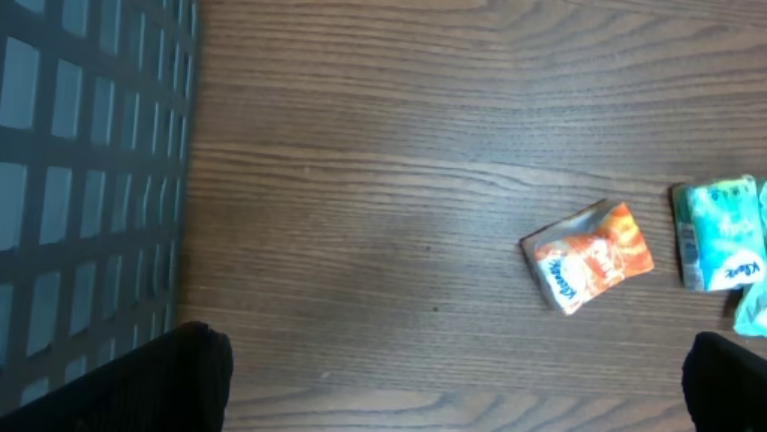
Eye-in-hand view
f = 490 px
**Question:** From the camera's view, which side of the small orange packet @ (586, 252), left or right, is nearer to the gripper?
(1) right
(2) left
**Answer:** 2

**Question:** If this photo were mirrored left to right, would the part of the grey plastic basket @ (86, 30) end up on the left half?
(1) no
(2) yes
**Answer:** 1

